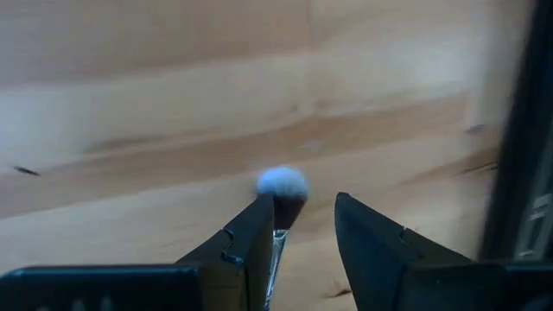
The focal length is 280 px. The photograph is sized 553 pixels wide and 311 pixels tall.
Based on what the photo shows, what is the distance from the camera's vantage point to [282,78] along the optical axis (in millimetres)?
109

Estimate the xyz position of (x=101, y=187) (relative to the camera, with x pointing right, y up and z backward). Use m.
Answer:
(-0.070, -0.012, -0.107)

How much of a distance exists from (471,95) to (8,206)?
0.660 feet

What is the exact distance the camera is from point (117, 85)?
0.096 metres

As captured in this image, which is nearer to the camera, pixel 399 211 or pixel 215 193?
pixel 215 193

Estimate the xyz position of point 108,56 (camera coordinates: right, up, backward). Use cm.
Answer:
(-5.8, 3.3, -9.2)

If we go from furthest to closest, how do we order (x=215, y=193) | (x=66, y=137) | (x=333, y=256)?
(x=333, y=256)
(x=215, y=193)
(x=66, y=137)

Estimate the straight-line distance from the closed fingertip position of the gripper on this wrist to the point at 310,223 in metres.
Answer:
0.034

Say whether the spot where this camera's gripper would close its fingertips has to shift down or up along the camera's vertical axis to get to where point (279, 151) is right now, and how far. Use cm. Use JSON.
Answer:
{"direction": "up", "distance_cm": 2.0}

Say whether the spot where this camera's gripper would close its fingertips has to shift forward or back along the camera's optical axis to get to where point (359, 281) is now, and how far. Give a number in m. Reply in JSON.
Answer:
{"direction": "back", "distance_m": 0.028}

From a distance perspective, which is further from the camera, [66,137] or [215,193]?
[215,193]

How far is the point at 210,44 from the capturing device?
0.098 metres

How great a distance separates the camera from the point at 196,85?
0.102 m

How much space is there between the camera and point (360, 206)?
0.091 metres

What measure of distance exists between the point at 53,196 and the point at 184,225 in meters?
0.049

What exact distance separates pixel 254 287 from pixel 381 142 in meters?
0.092

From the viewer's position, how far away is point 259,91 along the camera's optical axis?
0.356 feet

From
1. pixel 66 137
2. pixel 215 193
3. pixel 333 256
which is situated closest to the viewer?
pixel 66 137

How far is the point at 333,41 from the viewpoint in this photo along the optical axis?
0.109 meters

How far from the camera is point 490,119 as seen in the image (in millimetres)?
144

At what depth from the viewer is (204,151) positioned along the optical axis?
11.2 centimetres

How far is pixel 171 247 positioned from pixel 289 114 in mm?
79

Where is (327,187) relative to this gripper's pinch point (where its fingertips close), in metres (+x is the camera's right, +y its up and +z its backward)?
(0.011, 0.003, -0.025)

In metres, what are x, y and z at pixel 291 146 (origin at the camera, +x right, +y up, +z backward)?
(0.004, 0.004, -0.121)

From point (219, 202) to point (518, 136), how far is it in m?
0.158

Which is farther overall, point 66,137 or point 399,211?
point 399,211

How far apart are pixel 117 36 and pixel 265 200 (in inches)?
2.87
